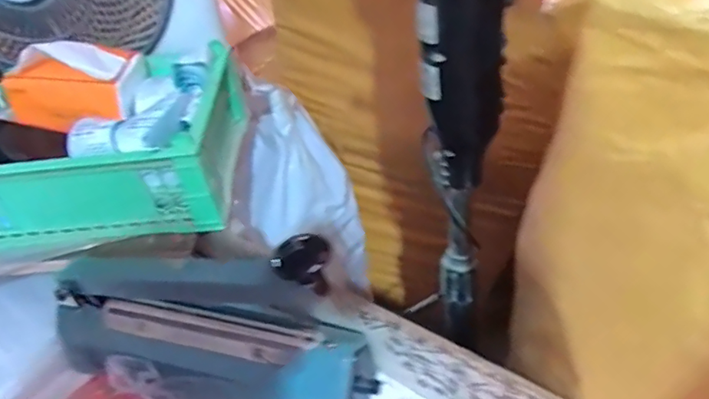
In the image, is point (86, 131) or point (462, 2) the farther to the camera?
point (86, 131)

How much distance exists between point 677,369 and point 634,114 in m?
0.15

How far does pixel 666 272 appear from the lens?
0.29 m

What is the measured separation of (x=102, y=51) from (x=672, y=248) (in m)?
0.54

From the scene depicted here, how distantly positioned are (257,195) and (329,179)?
4.72 inches

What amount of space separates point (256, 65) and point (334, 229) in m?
0.80

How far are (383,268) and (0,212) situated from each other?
75.2 cm

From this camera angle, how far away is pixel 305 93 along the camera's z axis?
1.05m

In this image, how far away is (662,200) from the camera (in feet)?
0.90

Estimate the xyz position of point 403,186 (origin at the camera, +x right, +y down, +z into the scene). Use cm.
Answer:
(8.5, -2.2, 94.5)

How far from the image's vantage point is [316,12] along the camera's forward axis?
916 mm

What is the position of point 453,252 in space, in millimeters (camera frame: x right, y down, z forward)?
(109, 58, 601)

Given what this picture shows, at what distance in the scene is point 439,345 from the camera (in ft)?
1.44

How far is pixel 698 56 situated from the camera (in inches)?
9.40

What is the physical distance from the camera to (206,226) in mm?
540

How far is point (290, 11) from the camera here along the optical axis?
896 mm

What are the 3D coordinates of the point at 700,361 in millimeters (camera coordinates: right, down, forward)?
(184, 86, 297)

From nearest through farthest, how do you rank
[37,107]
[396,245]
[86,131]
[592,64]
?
[592,64] → [86,131] → [37,107] → [396,245]

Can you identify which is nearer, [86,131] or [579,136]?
[579,136]

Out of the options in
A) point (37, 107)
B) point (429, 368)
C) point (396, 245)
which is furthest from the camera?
point (396, 245)

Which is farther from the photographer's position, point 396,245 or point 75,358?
point 396,245

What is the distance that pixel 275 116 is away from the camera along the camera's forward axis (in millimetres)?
707

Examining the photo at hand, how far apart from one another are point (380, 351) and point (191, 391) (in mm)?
173
